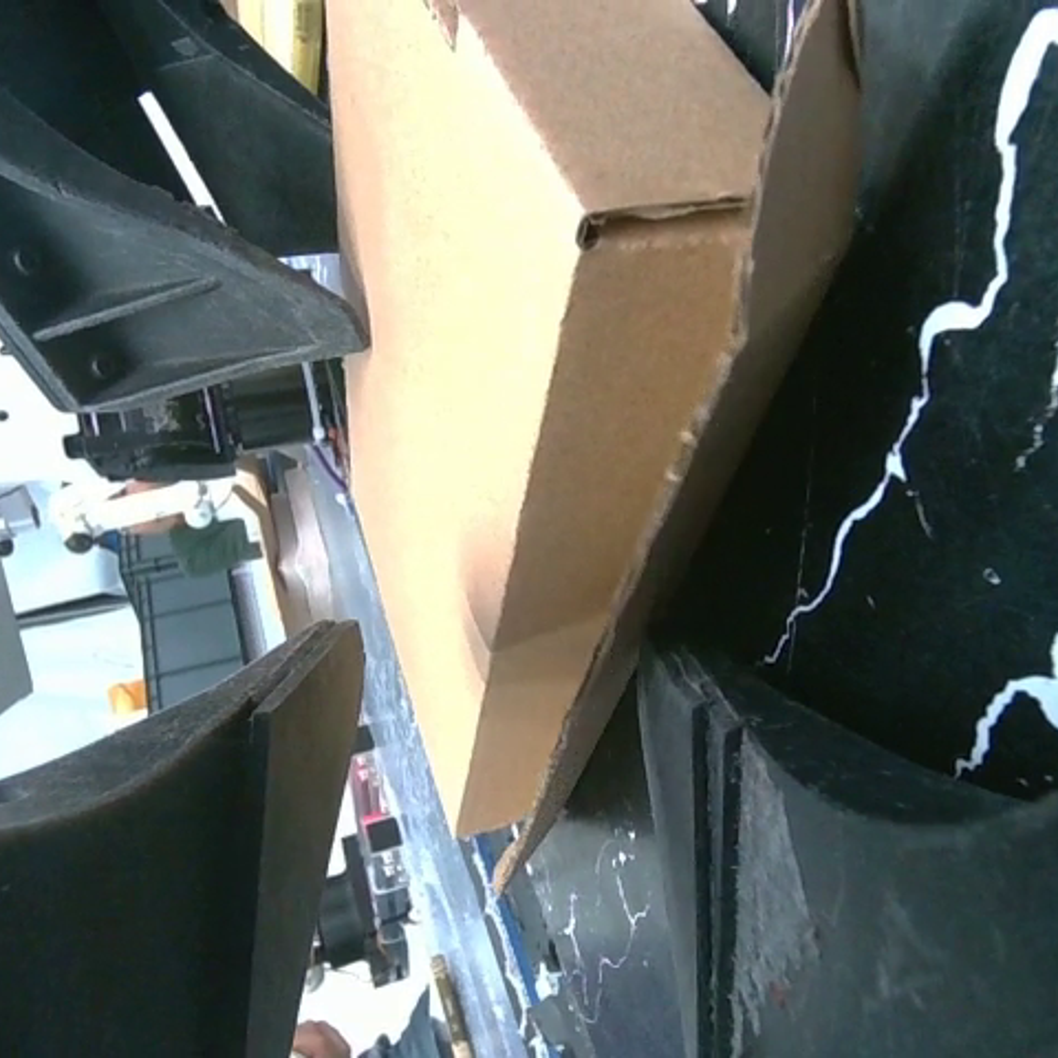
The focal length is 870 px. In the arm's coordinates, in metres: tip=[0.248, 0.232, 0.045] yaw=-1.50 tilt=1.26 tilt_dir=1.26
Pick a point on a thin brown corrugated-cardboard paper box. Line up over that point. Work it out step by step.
Thin brown corrugated-cardboard paper box: pixel (547, 159)
Going straight down, the gripper lands at: (500, 633)
Error right in the picture: about 0.029 m
Error up in the picture: about 0.079 m
Picture right, in the arm's axes = (cos(yaw), sin(yaw)) = (cos(-1.50), sin(-1.50)) = (0.071, -0.997)
Picture up, in the arm's axes = (-sin(yaw), cos(yaw)) = (0.997, 0.071)
Move = error right * picture right + error up * picture up = 0.029 * (0.071, -0.997) + 0.079 * (0.997, 0.071) = (0.081, -0.023) m
Goal = tip + move = (0.248, 0.232) + (0.081, -0.023) = (0.329, 0.209) m
Length of the move = sqrt(0.081^2 + (-0.023)^2) = 0.084 m
Lined up before moving (within 0.02 m)? 0.084 >= 0.02, so no
